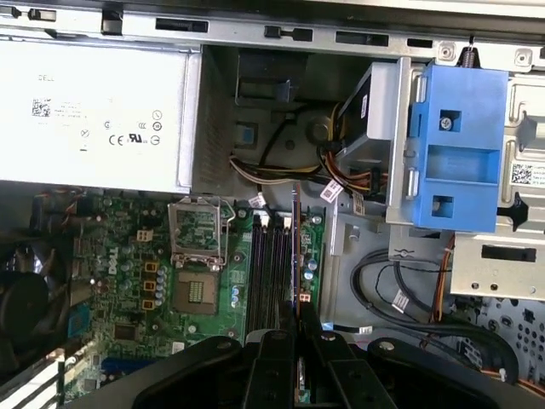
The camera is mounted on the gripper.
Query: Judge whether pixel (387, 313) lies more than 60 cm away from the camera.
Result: No
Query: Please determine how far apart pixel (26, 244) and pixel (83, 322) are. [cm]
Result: 12.9 cm
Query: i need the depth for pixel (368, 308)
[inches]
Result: 12.9 in
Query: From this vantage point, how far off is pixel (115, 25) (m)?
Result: 0.173 m
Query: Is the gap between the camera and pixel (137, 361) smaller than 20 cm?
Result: No
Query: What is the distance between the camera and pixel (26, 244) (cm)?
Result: 23.1 cm
